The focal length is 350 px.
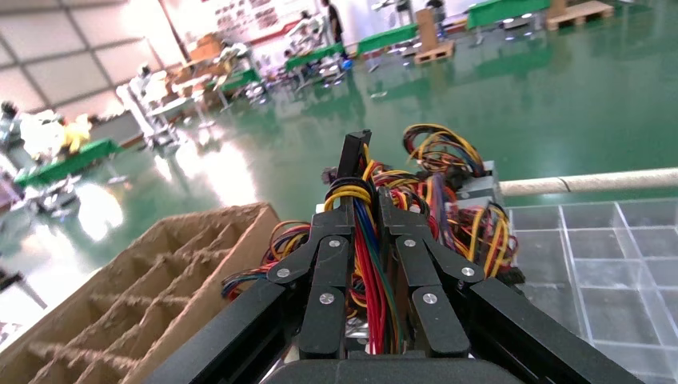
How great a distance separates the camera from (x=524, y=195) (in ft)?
2.031

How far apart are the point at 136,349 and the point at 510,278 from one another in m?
0.446

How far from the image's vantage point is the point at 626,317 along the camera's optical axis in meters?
0.423

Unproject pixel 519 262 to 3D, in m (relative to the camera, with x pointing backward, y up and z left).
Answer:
(-0.545, -0.106, -0.278)

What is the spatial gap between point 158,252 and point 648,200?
2.706ft

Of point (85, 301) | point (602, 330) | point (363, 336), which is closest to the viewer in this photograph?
point (363, 336)

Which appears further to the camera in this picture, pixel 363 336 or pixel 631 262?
pixel 631 262

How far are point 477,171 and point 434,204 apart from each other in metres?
0.209

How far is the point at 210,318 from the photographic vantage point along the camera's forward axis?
421 millimetres

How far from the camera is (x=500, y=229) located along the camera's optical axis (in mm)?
324

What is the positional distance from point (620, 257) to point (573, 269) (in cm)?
8.7

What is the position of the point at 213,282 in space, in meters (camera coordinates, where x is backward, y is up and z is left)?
(-0.440, -0.111, 0.163)

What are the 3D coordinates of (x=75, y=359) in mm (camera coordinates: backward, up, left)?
(-416, -198, 321)

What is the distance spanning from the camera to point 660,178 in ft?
1.697

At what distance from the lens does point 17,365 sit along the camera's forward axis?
451mm

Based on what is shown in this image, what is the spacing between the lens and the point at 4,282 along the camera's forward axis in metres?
1.297

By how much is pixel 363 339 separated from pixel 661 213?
50.0cm

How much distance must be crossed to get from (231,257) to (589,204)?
0.554 m

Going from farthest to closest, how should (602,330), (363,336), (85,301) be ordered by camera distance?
(85,301) > (602,330) > (363,336)

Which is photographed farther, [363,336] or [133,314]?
[133,314]

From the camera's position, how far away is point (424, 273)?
0.100 meters

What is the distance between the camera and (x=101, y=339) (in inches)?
18.49
